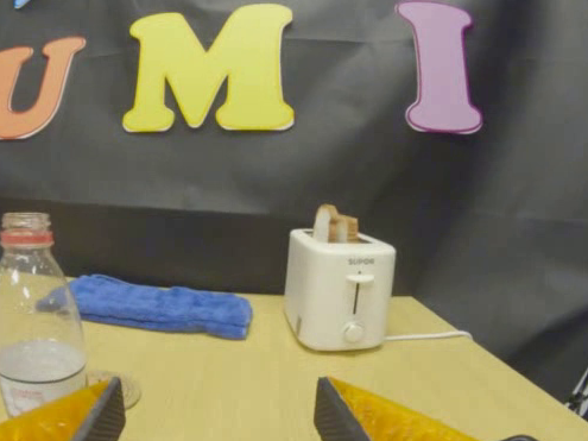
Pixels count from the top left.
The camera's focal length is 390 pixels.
Q: Which of the white toaster @ x=341, y=290 or the bottle @ x=35, y=334 is the shorter distance from the camera?
A: The bottle.
Q: What distance separates the spot at pixel x=377, y=143 from the camera? Roughly is fine.
A: 25 inches.
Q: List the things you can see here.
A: There is a white toaster with bread in it, a blue towel, a clear bottle, a wooden table, colourful letters on a black backdrop and two gripper fingers.
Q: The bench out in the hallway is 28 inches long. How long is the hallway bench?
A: The hallway bench is 28 inches long.
Q: Measure the straight-line distance from the bottle @ x=35, y=334 to the white toaster @ x=341, y=290. Roughly is fine.
A: 14 inches.
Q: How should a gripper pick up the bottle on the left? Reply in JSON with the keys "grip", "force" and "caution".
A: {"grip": "around the sides of the body", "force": "gentle, so the clear wall isn't squeezed in", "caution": "keep it upright because the top is open"}
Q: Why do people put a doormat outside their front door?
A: A doormat lets people wipe their shoes so less dirt gets carried indoors.
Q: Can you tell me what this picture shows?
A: A robot gripper's view of a light wooden table with a toaster holding bread, a blue towel and an open bottle, in front of a black backdrop with colourful letters.
